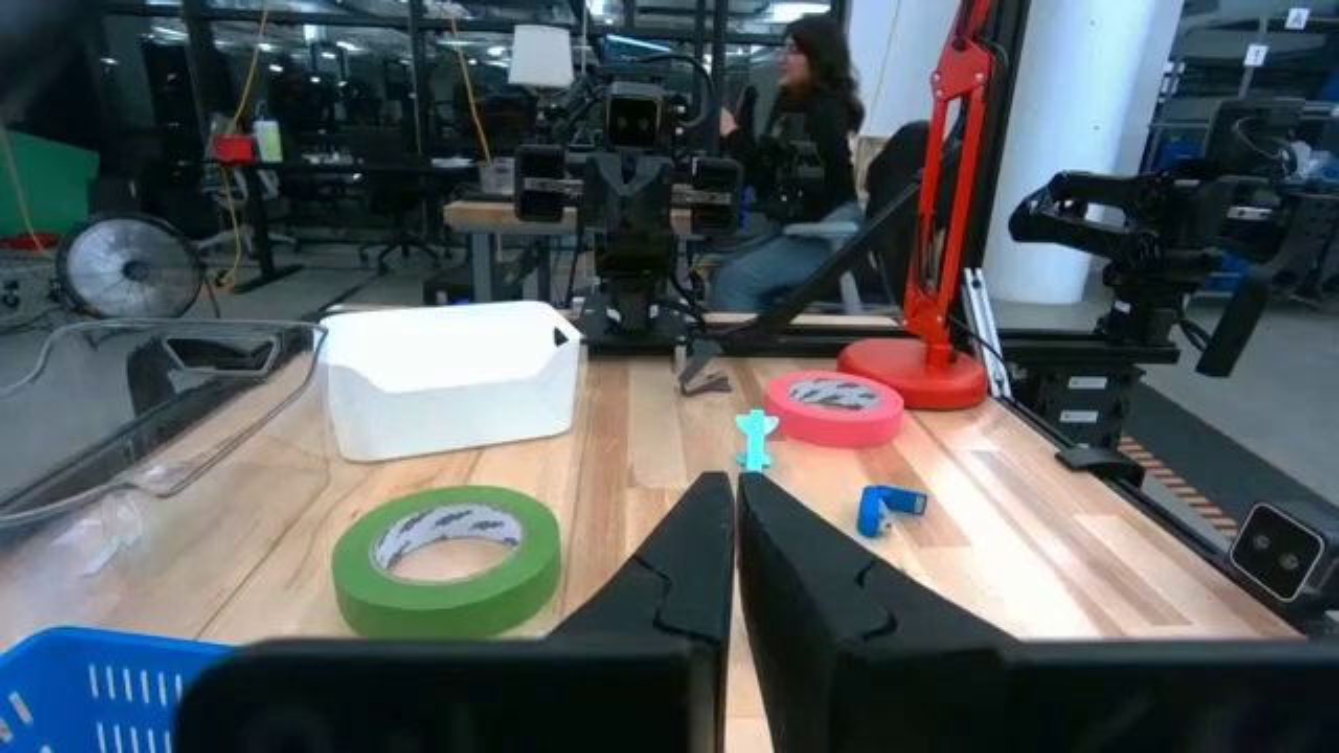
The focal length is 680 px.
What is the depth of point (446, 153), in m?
4.010
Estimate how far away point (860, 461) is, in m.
0.534
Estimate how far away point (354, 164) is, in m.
3.846
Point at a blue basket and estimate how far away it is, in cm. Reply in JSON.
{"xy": [91, 680], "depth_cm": 24.8}
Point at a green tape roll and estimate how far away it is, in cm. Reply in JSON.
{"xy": [392, 607], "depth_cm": 32.0}
